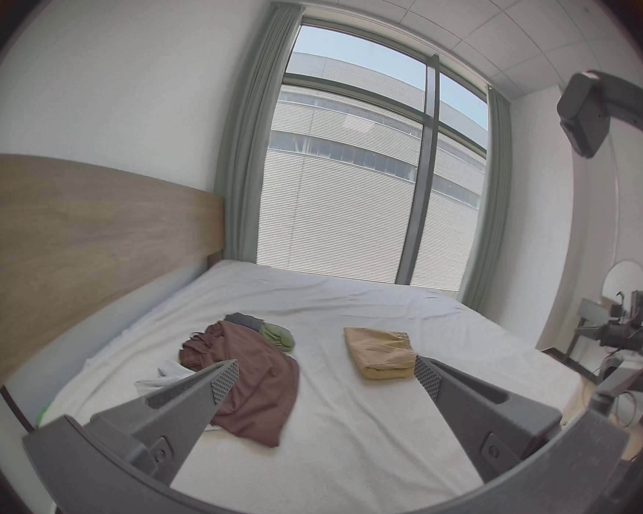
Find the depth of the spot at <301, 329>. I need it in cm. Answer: About 68.4 cm.
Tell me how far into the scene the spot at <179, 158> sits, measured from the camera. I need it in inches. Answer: About 29.1 in.
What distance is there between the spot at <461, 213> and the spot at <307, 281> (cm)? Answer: About 168.8 cm.
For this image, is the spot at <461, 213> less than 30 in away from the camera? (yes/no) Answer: No.
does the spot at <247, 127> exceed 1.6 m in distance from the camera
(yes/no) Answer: No.
